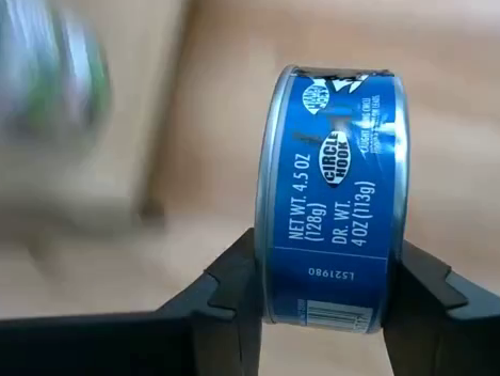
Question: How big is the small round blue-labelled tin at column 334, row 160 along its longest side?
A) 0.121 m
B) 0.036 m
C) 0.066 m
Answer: C

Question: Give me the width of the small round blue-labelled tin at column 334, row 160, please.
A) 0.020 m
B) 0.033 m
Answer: B

